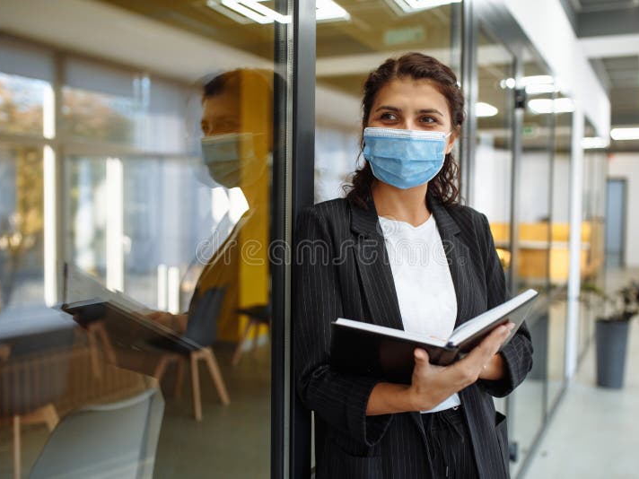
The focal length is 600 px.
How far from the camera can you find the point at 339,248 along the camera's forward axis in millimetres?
1192

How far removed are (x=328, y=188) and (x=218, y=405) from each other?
0.78m

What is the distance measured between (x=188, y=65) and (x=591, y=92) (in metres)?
4.63

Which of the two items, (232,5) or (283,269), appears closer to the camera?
(283,269)

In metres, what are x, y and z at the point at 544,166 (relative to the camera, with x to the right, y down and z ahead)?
(1.66, -0.54, 4.38)

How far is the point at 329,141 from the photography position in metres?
1.81

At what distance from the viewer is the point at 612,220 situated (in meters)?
18.0

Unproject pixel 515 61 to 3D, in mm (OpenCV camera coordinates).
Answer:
(1071, -973, 3253)

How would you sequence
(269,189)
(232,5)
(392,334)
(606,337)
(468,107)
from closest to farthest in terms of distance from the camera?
(392,334), (269,189), (232,5), (468,107), (606,337)

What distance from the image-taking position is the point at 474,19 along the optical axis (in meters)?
2.48

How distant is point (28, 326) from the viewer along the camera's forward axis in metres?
5.62

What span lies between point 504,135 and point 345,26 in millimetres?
1664

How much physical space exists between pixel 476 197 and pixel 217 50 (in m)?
1.24

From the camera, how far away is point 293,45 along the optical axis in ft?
4.35

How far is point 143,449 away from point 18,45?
6506 millimetres

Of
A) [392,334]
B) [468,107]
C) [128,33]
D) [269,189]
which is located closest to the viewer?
[392,334]

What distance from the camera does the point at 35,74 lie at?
718 centimetres

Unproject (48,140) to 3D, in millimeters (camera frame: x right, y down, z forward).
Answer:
(-3362, -1229, 7493)

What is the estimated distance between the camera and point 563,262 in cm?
541

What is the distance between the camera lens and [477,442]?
49.7 inches

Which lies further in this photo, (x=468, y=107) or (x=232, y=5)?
(x=468, y=107)

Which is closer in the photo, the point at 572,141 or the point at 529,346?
the point at 529,346

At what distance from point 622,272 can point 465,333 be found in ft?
56.4
